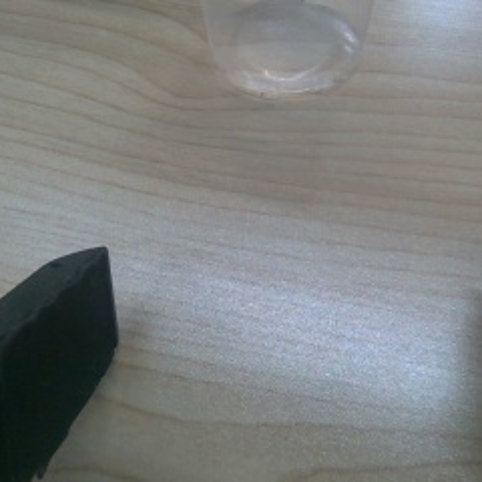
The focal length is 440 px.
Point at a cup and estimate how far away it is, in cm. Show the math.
Location: (284, 43)
Endpoints: (211, 48), (360, 48)
Apparent span = 360 - 211 = 149 px
Actual span ≈ 4.9 cm
Depth = focal length · actual span / apparent span = 440 · 4.9 / 149 = 14.5 cm
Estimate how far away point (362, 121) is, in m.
0.13
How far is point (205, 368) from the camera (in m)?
0.10
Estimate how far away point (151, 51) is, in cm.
14.4
